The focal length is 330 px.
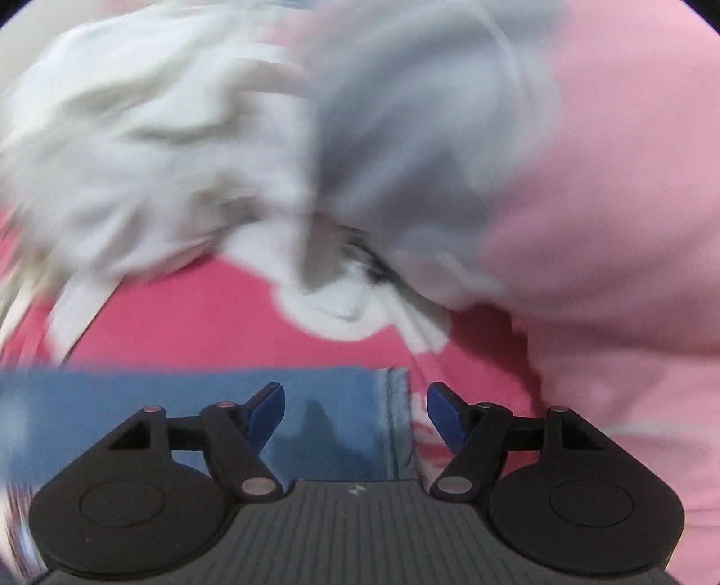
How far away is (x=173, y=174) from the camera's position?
0.229 meters

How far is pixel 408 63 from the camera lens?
0.319 ft

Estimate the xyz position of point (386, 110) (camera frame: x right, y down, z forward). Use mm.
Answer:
(11, -78, 113)

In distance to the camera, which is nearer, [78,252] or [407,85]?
[407,85]

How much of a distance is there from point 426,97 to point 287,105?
0.094 meters

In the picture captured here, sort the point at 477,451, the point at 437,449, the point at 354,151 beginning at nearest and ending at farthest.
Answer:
the point at 477,451 → the point at 354,151 → the point at 437,449

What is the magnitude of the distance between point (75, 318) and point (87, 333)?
27 millimetres

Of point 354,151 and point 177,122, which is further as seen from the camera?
point 177,122

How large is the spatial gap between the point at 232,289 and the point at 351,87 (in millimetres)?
186

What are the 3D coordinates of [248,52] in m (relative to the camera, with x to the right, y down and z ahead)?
(-0.075, -0.175, 0.166)

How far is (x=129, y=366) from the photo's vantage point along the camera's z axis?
0.228 m

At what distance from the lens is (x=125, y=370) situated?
0.226m

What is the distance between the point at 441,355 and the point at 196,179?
23.2 cm

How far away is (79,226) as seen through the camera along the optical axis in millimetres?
227

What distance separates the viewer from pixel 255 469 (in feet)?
0.203

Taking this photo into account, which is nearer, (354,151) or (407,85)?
(407,85)

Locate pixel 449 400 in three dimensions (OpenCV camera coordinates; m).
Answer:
(0.030, 0.030, 0.107)

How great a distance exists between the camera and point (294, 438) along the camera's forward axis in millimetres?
194

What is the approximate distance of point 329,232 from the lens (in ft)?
0.767

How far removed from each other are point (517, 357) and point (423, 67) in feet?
0.602

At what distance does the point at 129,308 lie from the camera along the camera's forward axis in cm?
25.9

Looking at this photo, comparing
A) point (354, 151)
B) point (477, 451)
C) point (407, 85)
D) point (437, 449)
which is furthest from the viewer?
point (437, 449)

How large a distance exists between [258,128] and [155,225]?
0.470 feet
